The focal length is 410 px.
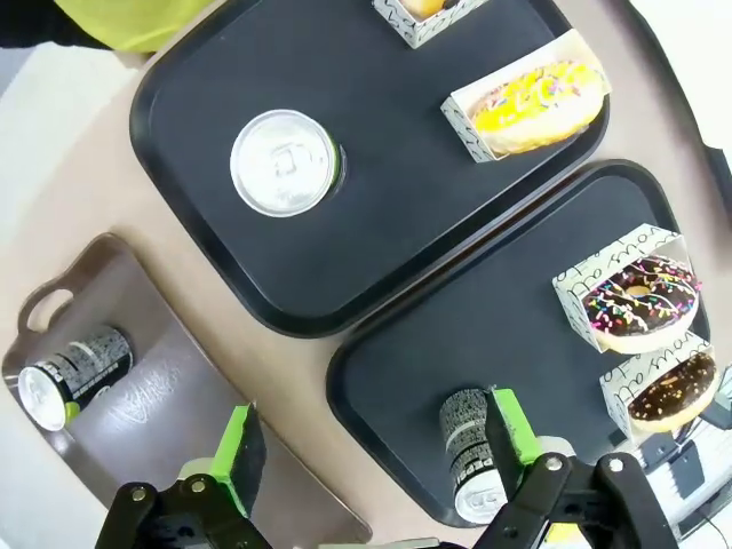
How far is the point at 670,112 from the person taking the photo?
0.27 metres

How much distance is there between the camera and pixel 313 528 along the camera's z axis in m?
0.39

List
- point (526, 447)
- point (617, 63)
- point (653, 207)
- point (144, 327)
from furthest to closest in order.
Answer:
point (144, 327) > point (653, 207) > point (617, 63) > point (526, 447)

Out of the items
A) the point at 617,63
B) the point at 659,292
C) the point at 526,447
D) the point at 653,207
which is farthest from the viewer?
the point at 653,207

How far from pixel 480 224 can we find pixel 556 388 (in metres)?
0.17

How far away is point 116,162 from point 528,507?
1.206ft

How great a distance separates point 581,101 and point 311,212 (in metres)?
0.20

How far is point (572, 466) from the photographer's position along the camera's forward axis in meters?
0.10

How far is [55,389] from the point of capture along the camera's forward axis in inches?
8.98

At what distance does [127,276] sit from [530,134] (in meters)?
0.33

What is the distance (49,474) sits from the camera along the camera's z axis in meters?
0.41

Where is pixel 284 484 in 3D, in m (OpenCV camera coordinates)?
(-0.081, 0.204, 0.376)

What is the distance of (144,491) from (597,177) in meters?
0.35

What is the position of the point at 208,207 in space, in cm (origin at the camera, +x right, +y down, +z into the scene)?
(-12.4, -5.7, 30.9)

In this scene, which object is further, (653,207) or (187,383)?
(187,383)

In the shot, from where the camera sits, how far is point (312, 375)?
13.51 inches

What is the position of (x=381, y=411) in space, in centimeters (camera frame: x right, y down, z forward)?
(1.4, 11.4, 34.9)

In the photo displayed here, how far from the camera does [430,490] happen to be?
0.37m

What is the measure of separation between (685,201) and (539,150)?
161 millimetres

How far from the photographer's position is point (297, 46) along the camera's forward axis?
0.27m

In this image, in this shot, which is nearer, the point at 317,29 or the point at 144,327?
the point at 317,29

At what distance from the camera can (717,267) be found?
307 mm
